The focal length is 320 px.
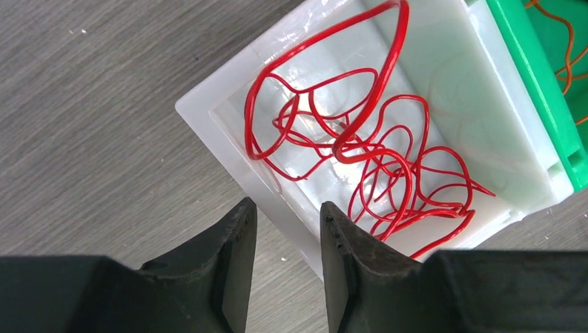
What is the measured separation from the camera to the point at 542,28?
0.668 ft

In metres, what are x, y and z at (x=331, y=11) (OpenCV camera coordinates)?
(0.014, -0.057, 0.117)

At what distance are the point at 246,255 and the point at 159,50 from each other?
5.24 inches

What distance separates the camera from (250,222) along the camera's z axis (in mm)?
133

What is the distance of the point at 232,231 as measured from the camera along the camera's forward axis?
0.101 meters

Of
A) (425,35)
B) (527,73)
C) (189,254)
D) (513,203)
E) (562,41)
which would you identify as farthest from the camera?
(562,41)

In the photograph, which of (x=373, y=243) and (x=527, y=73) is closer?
(x=373, y=243)

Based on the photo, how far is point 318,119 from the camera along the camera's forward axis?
0.196 m

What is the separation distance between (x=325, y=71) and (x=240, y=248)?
129 millimetres

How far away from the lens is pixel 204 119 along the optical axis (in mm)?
120

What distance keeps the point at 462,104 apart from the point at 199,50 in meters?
0.148

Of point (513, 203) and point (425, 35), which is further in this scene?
point (513, 203)

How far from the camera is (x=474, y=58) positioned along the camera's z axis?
0.134 metres

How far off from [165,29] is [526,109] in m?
0.186

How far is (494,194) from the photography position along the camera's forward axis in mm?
197

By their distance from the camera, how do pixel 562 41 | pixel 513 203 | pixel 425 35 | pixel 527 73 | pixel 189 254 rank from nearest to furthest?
pixel 189 254 → pixel 527 73 → pixel 425 35 → pixel 513 203 → pixel 562 41

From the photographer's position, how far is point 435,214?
210 millimetres

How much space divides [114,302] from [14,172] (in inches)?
8.43

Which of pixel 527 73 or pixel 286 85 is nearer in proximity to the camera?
pixel 527 73

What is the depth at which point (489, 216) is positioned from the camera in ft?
0.635

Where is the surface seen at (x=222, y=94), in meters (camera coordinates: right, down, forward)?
(-0.027, -0.027, 0.118)

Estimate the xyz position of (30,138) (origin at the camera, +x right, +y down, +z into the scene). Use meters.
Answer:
(-0.157, -0.017, 0.188)

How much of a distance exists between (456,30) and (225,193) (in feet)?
0.513
